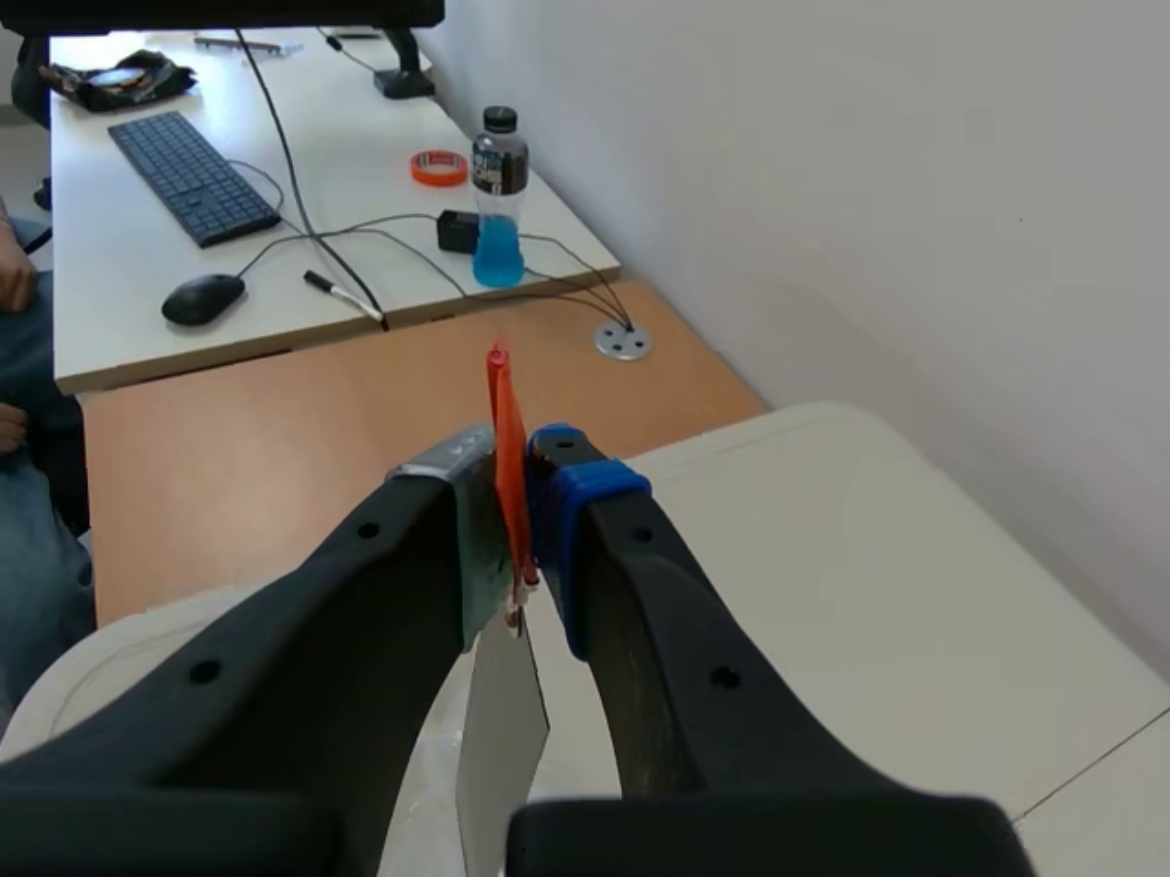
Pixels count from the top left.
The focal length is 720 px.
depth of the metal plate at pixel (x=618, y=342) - 36 in
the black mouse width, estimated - 2 in
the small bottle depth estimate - 32 in
